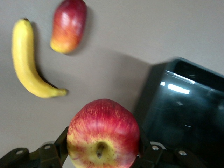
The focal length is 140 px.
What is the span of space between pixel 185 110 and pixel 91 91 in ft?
0.843

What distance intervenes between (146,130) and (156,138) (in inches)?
1.65

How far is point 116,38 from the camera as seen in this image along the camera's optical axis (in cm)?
33.1

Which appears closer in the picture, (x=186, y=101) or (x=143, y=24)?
(x=143, y=24)

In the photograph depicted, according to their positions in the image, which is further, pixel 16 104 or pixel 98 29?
pixel 16 104

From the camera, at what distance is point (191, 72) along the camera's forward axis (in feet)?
0.975

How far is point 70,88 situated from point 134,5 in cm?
25.6

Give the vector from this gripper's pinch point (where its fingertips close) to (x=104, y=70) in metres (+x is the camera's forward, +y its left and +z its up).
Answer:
(0.182, 0.011, 0.101)

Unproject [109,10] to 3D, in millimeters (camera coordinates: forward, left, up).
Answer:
(317, 9, 177)

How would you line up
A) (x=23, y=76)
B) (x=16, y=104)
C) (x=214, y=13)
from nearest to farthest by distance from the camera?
(x=23, y=76), (x=214, y=13), (x=16, y=104)

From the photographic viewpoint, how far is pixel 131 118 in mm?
132

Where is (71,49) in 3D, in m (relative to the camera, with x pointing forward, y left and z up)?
(0.301, 0.093, 0.080)

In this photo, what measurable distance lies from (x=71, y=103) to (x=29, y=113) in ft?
0.383

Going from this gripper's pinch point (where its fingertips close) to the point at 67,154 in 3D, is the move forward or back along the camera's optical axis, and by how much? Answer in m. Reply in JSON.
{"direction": "back", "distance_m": 0.029}

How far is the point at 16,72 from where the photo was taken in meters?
0.305

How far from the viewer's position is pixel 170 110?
0.366 m

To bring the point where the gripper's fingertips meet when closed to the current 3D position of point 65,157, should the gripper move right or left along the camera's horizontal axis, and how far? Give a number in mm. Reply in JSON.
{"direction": "left", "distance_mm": 36}

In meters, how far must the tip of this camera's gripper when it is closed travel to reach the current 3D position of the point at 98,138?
0.050

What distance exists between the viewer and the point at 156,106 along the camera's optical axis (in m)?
0.361

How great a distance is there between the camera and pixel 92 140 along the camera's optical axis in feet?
0.385

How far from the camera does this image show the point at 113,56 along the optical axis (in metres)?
0.340

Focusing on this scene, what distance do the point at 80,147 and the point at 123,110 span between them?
5.2cm

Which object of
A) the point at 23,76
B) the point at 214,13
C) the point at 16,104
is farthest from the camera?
the point at 16,104

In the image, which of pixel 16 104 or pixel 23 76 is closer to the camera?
pixel 23 76

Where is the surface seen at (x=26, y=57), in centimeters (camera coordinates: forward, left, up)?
(30.1, 19.5, 6.3)

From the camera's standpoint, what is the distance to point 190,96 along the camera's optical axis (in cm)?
36.0

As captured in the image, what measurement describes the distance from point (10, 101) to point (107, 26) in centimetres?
31.8
